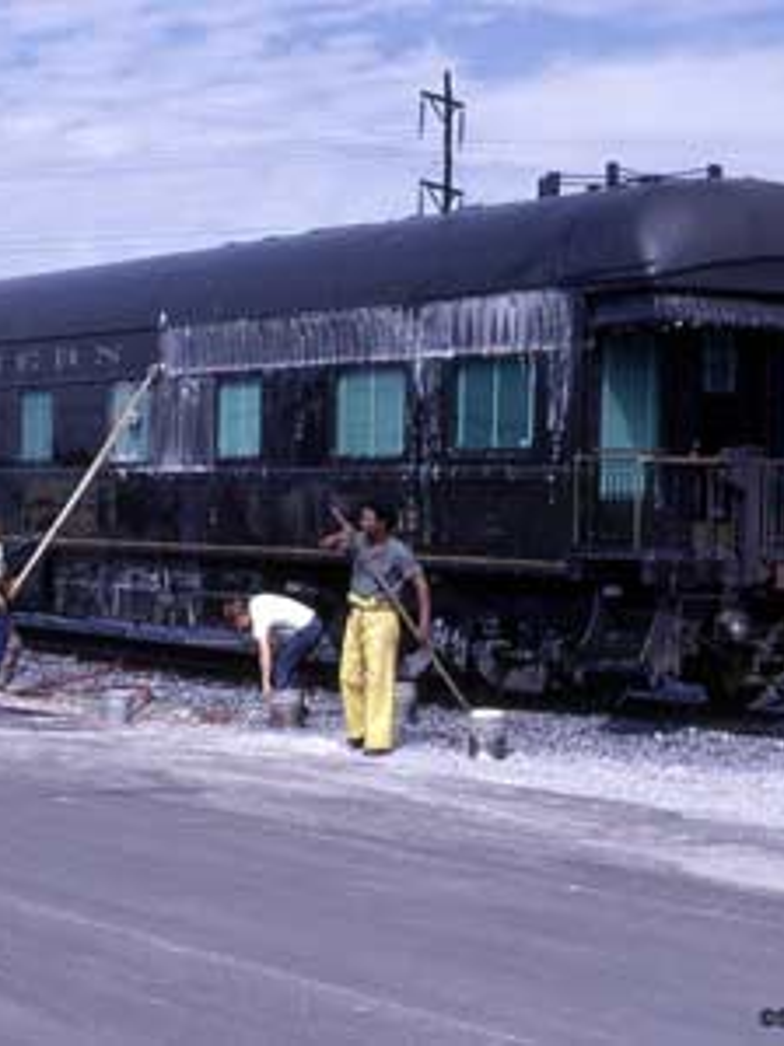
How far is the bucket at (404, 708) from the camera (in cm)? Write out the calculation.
Edges: (404, 680), (404, 730)
True size: about 35.6 cm
Apparent size = 730 - 680 = 50 px
Focal length: about 2110 px
Distance from the camera = focal length * true size / apparent size = 2110 * 35.6 / 50 = 1502.3 cm
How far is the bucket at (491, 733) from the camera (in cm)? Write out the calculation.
Edges: (490, 708), (490, 758)
True size: about 32.0 cm
Apparent size = 758 - 708 = 50 px
Distance from the camera = focal length * true size / apparent size = 2110 * 32.0 / 50 = 1350.4 cm
